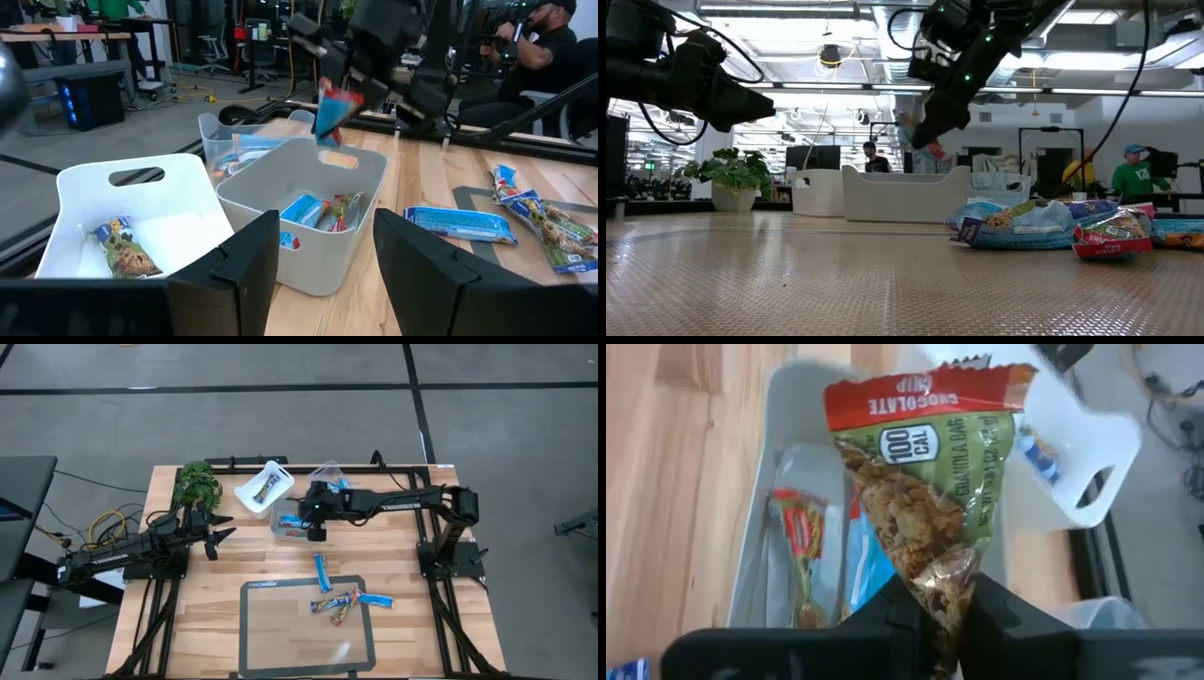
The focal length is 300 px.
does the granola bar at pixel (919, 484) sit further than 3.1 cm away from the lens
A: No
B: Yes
B
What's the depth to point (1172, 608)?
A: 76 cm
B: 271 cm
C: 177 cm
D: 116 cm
C
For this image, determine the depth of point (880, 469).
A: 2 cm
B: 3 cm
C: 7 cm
C
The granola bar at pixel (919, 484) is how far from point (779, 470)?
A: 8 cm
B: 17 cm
B
